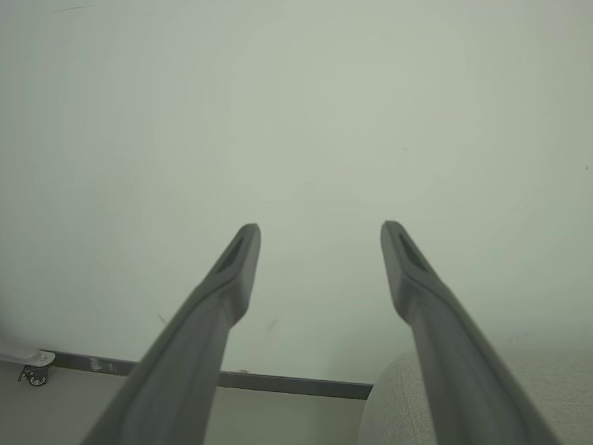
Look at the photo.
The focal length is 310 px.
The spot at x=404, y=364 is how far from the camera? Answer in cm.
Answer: 41.4
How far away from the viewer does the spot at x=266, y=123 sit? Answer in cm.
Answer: 56.5
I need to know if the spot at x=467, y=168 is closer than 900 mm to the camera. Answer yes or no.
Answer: Yes.
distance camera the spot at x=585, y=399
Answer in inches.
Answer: 12.3
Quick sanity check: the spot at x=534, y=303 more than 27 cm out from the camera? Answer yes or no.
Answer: Yes.
